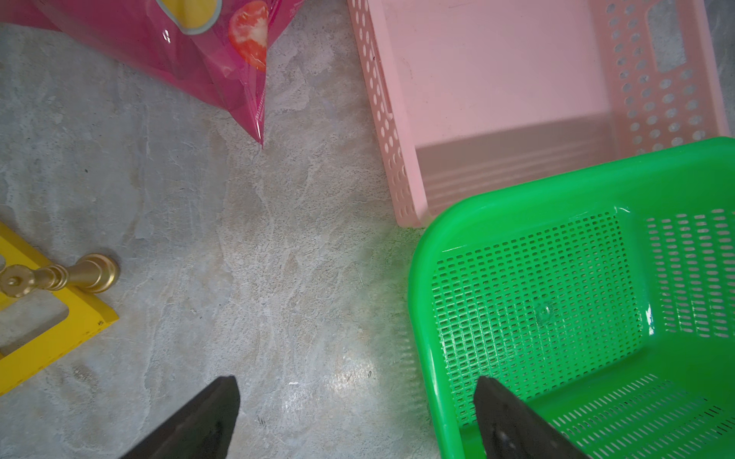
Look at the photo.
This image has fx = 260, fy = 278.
In the frame, the green basket at column 572, row 281 relative to the gold knob at column 93, row 274 is on the right.
The direction the magenta bag at column 200, row 43 must move sideways to be horizontally centred in the image is right.
If the pink basket at column 516, row 91 were picked up and set down at the magenta bag at column 200, row 43, it would have traveled across the image to the left.
In this shot, the vertical image direction of the green basket at column 572, row 281 with respect to the magenta bag at column 200, row 43 is down.
